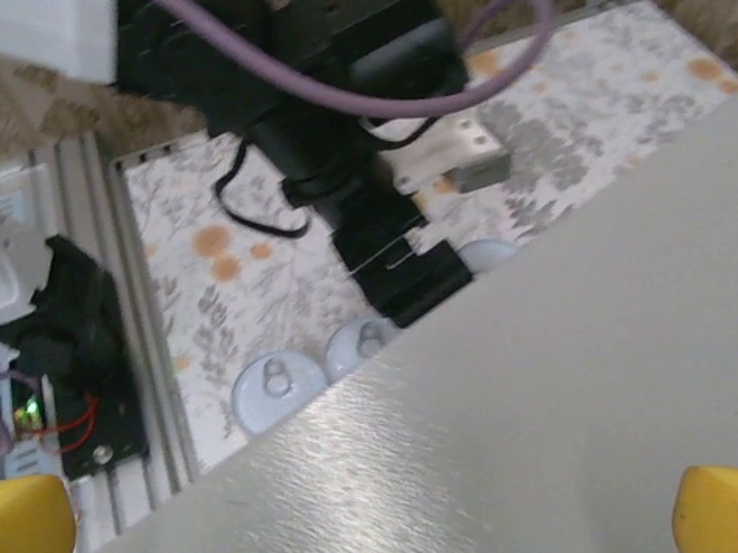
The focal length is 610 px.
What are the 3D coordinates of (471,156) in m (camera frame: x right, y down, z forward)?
(0.063, -0.074, 0.371)

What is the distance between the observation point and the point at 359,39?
0.933 ft

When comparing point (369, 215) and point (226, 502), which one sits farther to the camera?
point (369, 215)

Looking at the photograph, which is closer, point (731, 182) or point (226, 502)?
point (226, 502)

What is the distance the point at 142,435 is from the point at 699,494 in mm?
492

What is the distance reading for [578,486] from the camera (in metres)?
0.137

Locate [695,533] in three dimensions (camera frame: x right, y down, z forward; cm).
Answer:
(4.8, 3.8, 8.9)

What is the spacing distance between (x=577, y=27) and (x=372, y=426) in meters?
0.770

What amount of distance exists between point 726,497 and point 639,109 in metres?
0.695

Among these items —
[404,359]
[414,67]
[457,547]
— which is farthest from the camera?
[414,67]

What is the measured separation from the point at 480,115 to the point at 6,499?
67.8 centimetres

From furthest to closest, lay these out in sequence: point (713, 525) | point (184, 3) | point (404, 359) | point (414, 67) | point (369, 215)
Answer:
point (369, 215)
point (414, 67)
point (184, 3)
point (404, 359)
point (713, 525)

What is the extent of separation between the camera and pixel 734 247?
170mm

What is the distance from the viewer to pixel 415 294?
37.5 centimetres

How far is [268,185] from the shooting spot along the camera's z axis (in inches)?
26.06

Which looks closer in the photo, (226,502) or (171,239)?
(226,502)

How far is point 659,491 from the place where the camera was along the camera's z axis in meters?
0.136

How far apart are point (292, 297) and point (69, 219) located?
0.273m

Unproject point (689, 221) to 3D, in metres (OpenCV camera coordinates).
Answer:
(0.093, -0.016, 0.176)

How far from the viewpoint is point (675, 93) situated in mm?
696

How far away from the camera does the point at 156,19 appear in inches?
9.58

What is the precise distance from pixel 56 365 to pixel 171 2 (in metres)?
0.334

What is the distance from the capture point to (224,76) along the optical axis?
0.267 metres
